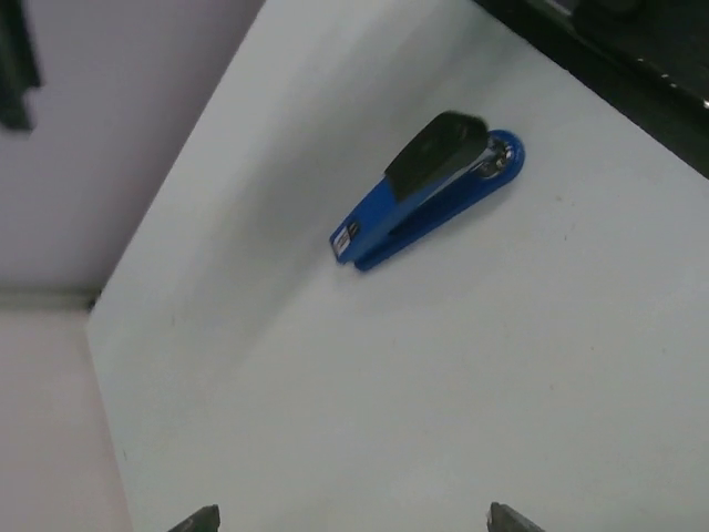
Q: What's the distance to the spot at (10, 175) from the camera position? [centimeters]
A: 63.4 cm
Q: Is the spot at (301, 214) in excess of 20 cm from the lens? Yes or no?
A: Yes
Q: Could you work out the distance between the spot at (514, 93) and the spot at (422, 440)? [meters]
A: 0.262 m
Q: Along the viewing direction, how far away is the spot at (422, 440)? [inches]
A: 13.7 in
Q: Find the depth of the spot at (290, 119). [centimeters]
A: 37.7 cm
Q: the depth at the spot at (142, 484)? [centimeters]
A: 9.3 cm
